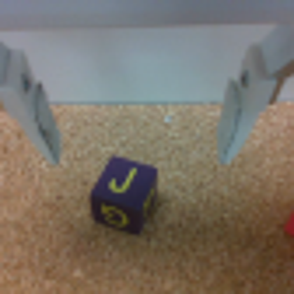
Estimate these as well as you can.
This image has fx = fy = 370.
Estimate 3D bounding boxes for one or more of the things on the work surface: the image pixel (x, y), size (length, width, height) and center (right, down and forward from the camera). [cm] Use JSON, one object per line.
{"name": "purple letter cube", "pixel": [124, 194], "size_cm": [3.7, 3.6, 3.6], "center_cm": [-1.4, 3.5, 25.4]}

